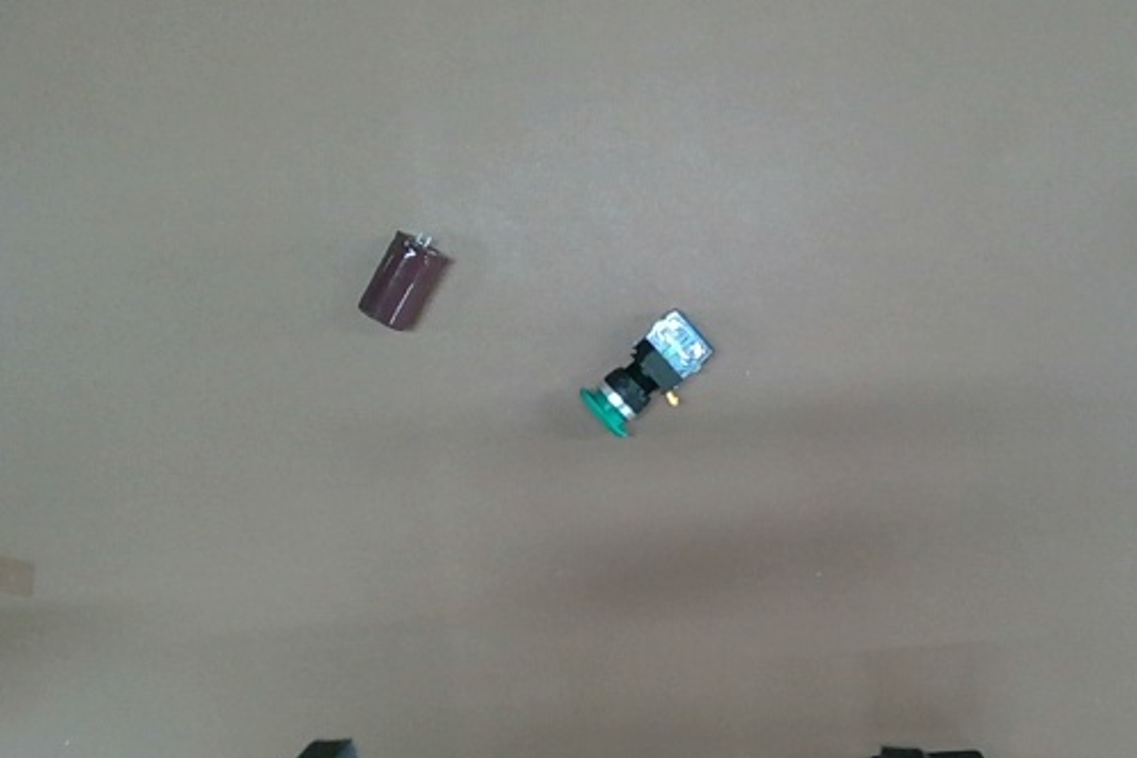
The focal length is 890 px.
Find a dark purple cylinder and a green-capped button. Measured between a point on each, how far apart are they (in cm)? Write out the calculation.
Dark purple cylinder: at (405, 281), depth ~ 50.5 cm
Green-capped button: at (644, 377), depth ~ 51.8 cm
Offset in the image plane ~ 14.7 cm
Depth offset = 51.8 - 50.5 = 1.3 cm
Total distance = sqrt(offset in the image plane**2 + depth offset**2) = sqrt(14.7**2 + 1.3**2) = 14.8 cm
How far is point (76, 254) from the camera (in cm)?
52.2
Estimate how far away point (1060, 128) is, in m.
0.518
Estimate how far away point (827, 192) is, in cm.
52.2
